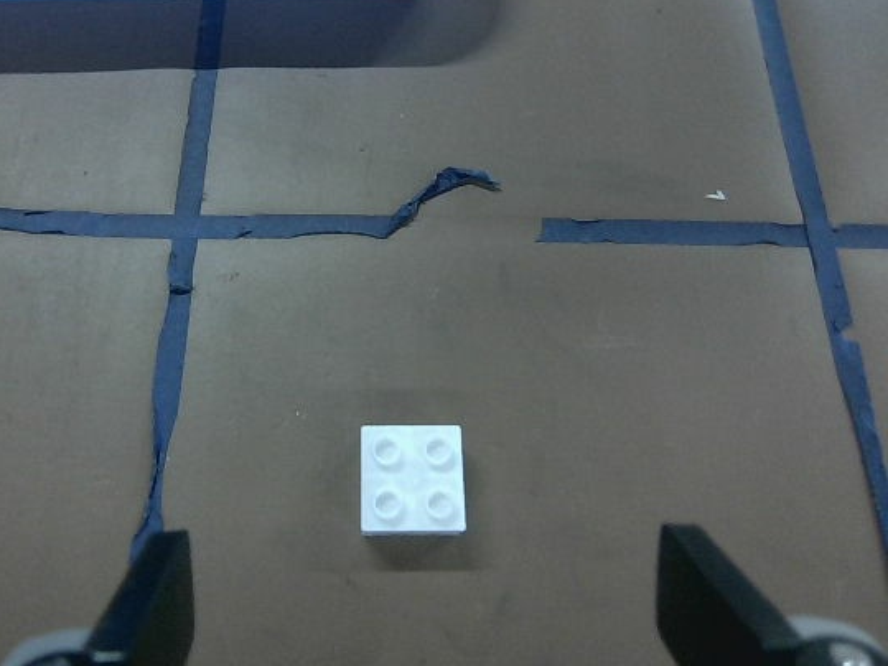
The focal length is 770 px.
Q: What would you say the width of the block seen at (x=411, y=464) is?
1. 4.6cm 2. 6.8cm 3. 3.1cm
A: 3.
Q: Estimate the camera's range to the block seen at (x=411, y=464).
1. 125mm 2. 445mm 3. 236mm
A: 3.
